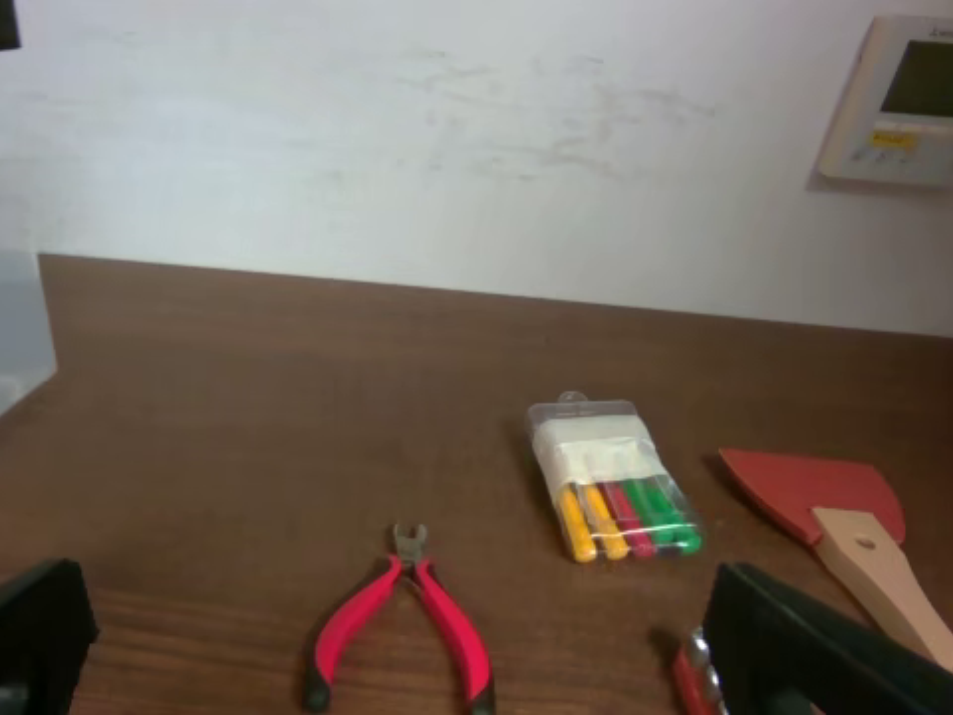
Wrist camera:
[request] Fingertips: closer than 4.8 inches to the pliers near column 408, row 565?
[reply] No.
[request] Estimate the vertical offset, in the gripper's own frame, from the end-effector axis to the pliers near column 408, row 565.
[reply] Down: 5.9 inches.
